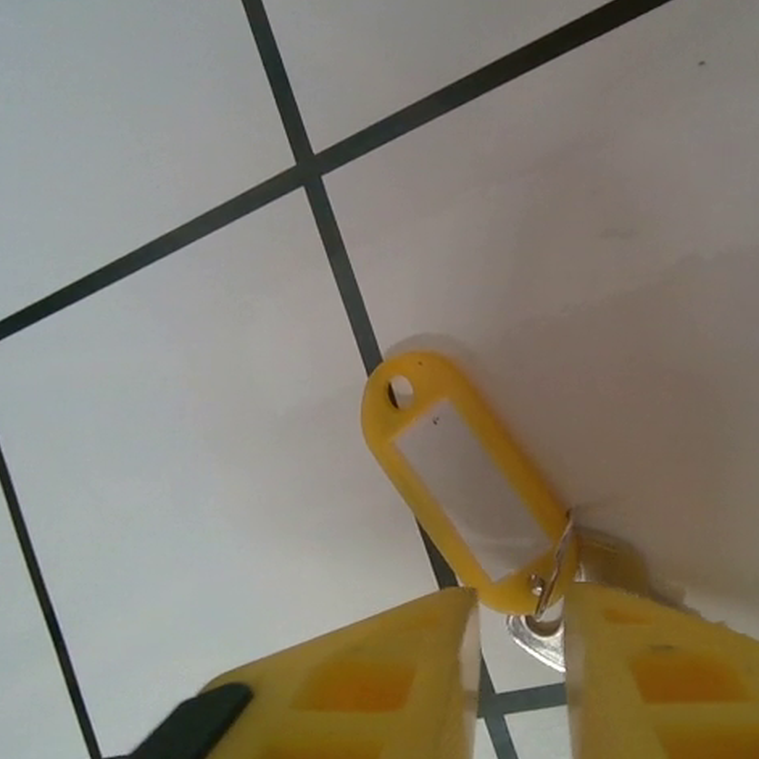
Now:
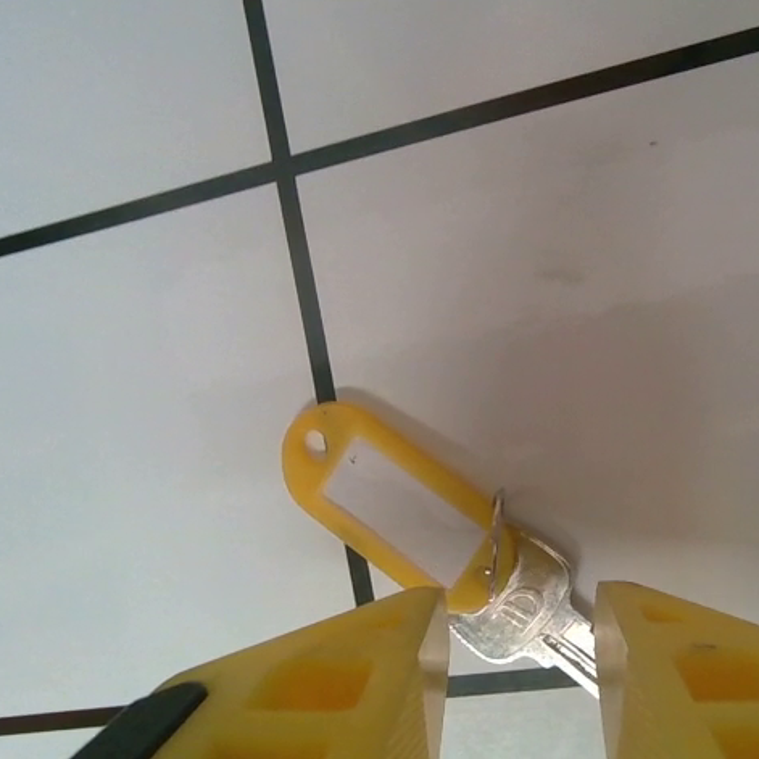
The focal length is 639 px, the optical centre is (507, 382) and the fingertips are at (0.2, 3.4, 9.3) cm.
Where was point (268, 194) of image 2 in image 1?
[297, 200]
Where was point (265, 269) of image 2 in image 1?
[310, 280]
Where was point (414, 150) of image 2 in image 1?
[433, 128]
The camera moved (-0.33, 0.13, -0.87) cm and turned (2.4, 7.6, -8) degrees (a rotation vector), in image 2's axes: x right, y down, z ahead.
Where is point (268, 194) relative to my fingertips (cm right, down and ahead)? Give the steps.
Match in image 1: (297, 200)
Lens distortion: small
Without the rotation = (297, 200) rotated by (-2.4, -7.6, 8) degrees = (229, 186)
Parallax in x = 229 - 268 = -39 px
Pixels from centre = 229 - 507 = -278 px
Depth = (focal length * move right - pixels from centre * move ahead) / parallax = (639 * (-0.33) - (-278) * (-0.87)) / (-39) = (-210.87 - 241.86) / (-39) = -452.73 / (-39) = 11.6 cm
Right of the camera = (x - centre x) * depth / focal length = (268 - 507) * 11.6 / 639 = -4.3 cm
Down from the camera = (y - centre y) * depth / focal length = (194 - 382) * 11.6 / 639 = -3.4 cm
From the fingertips = (right, down, depth) - fingertips = (-4.3, -3.4, 11.6) - (0.2, 3.4, 9.3) = (-4.5, -6.8, 2.3) cm
Between the fingers? no
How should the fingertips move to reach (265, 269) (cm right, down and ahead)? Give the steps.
Match in image 1: (310, 280)
Lens distortion: small
Without the rotation = (310, 280) rotated by (-2.4, -7.6, 8) degrees = (230, 269)
Parallax in x = 230 - 265 = -35 px
Pixels from centre = 230 - 507 = -277 px
Depth = (focal length * move right - pixels from centre * move ahead) / parallax = (639 * (-0.33) - (-277) * (-0.87)) / (-35) = (-210.87 - 240.99) / (-35) = -451.86 / (-35) = 12.9 cm
Right of the camera = (x - centre x) * depth / focal length = (265 - 507) * 12.9 / 639 = -4.9 cm
Down from the camera = (y - centre y) * depth / focal length = (269 - 382) * 12.9 / 639 = -2.3 cm
From the fingertips = (right, down, depth) - fingertips = (-4.9, -2.3, 12.9) - (0.2, 3.4, 9.3) = (-5.1, -5.7, 3.6) cm
Between the fingers? no
